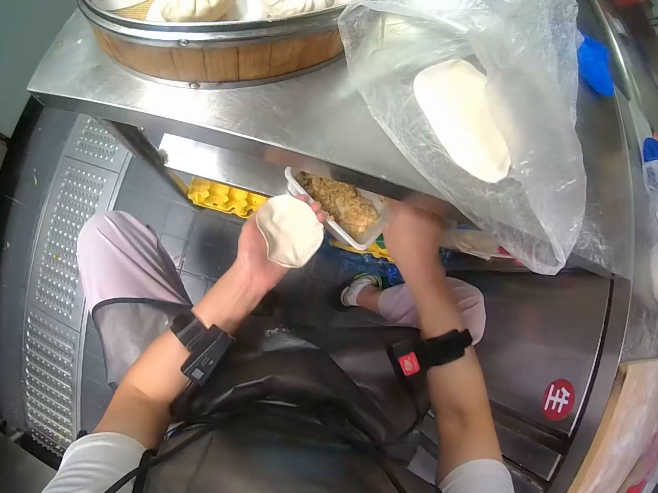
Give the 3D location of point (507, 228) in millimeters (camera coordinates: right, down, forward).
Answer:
(163, -14, 254)

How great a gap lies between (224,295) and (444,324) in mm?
266

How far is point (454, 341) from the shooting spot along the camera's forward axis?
341mm

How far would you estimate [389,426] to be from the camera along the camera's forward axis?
0.43m

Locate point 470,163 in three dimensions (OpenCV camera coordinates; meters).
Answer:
(0.123, -0.070, 0.245)

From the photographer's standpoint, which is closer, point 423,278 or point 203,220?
point 423,278

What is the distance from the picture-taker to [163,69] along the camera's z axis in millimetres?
174

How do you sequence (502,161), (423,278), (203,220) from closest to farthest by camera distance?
(502,161)
(423,278)
(203,220)

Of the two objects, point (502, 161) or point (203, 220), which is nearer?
point (502, 161)

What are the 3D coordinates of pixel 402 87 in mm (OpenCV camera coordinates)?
(62, -131, 233)

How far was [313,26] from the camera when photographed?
0.16 m

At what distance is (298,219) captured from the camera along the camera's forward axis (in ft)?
1.45

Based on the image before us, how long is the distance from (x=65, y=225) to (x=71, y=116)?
1.350ft

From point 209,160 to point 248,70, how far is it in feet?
1.19

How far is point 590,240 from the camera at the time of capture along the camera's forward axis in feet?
0.96

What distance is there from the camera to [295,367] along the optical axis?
0.42m

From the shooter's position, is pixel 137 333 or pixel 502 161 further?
pixel 137 333

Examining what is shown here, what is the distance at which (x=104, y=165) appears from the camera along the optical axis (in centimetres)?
83.0

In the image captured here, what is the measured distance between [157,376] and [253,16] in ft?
1.18

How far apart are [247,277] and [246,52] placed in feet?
0.89

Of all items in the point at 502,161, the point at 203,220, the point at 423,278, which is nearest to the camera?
the point at 502,161

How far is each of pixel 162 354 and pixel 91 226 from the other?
27.1 centimetres

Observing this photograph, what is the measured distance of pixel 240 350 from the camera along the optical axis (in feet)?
1.53
